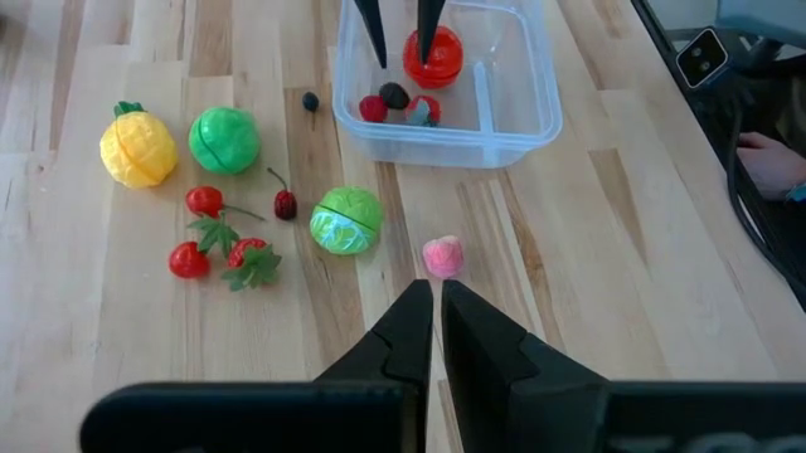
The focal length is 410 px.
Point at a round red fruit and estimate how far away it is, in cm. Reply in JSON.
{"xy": [189, 263], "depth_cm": 28.4}
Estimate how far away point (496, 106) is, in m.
0.391
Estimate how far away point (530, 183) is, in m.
0.360
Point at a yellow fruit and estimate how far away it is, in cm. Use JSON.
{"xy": [139, 146], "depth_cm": 28.9}
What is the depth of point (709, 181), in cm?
38.5
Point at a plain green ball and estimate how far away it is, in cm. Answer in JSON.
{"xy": [224, 137], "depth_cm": 30.1}
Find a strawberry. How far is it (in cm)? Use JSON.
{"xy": [253, 262], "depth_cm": 28.4}
